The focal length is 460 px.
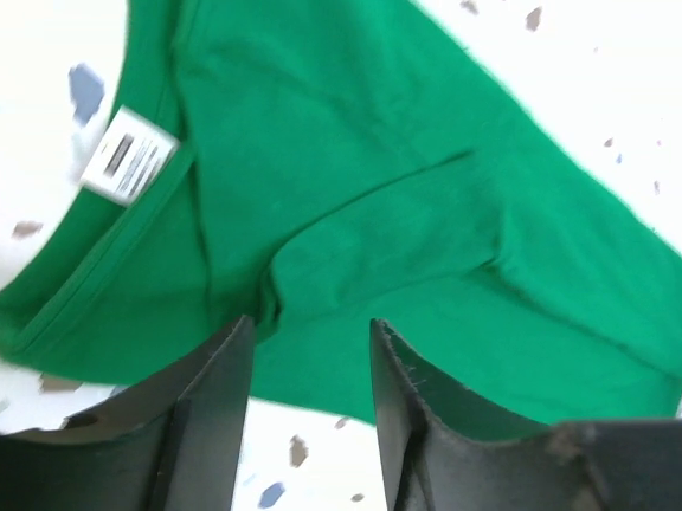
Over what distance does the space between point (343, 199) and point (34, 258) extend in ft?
0.447

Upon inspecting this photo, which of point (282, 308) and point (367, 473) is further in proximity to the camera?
point (367, 473)

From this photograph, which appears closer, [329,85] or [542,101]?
[329,85]

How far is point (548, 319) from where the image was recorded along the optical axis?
351 millimetres

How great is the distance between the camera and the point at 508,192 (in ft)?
0.927

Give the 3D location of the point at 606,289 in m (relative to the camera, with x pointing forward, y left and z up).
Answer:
(0.389, -0.224, -0.028)

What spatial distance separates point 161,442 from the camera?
0.228 feet

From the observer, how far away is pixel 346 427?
10.44 inches

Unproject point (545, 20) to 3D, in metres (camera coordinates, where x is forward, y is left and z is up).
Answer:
(0.302, -0.135, 0.156)

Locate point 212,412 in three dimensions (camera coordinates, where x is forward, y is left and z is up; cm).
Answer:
(9.9, 2.8, -3.4)

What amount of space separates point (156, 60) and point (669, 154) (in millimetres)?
444

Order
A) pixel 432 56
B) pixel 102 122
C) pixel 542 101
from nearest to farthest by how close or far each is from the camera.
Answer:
pixel 102 122, pixel 432 56, pixel 542 101

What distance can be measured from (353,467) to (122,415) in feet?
0.744

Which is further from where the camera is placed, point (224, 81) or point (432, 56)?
point (432, 56)

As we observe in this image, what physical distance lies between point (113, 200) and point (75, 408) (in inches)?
3.45

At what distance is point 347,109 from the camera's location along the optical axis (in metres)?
0.229

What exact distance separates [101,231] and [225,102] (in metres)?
0.074

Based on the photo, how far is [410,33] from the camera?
0.777 ft

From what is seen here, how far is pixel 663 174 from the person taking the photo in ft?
1.373

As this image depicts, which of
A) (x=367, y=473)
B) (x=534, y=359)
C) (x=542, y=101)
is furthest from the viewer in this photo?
(x=534, y=359)

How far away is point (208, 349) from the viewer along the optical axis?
0.366ft

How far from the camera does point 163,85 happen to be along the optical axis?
7.23 inches

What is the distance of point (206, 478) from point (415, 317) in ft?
0.639
